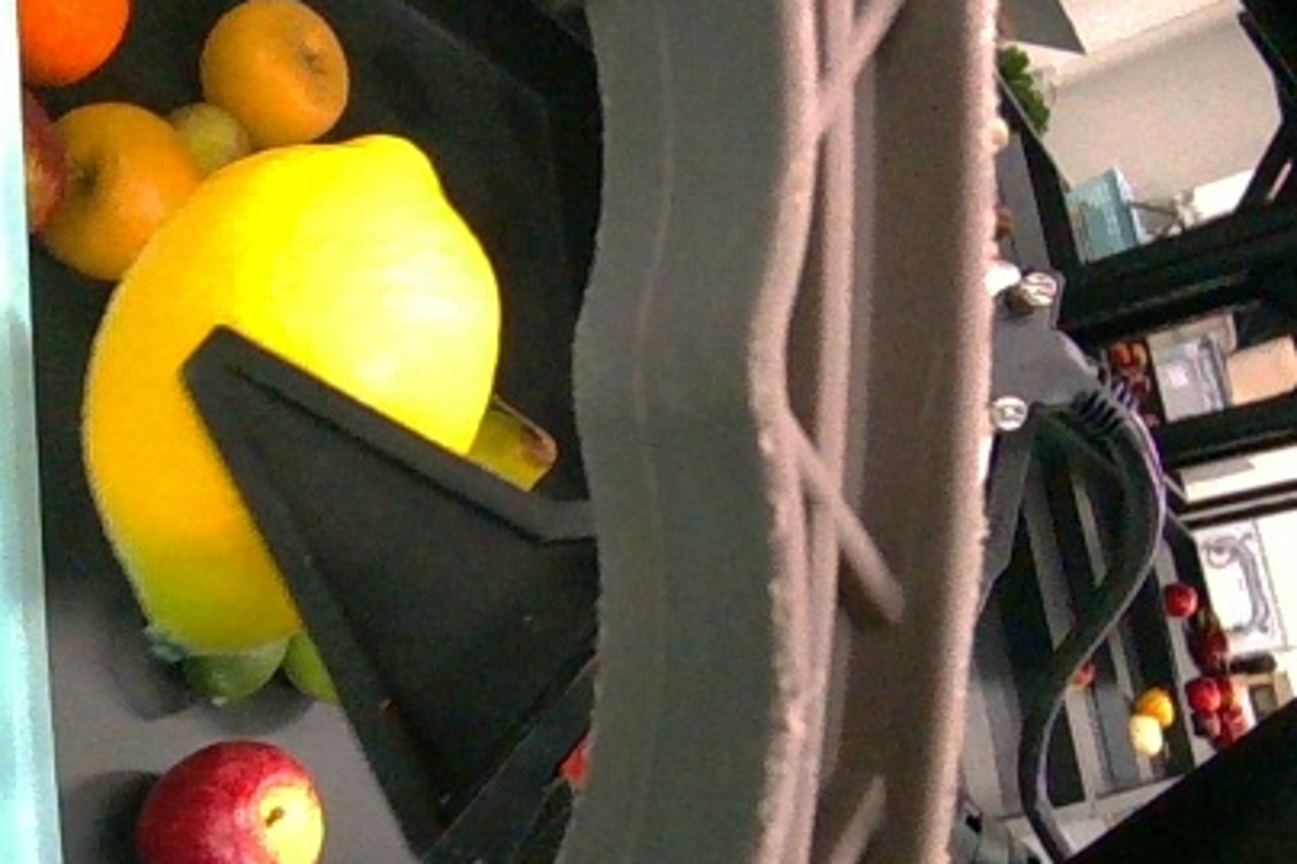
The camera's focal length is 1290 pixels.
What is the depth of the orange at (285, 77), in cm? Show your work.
True size ≈ 8.0 cm
Opposite edges: (222, 17), (334, 123)
Size in pixels = √((334 - 222)² + (123 - 17)²) = 154 px
Distance = focal length · true size / size in pixels = 1290 · 8.0 / 154 = 67.0 cm
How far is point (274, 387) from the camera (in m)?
0.17
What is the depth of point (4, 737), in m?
0.22
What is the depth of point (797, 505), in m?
0.07
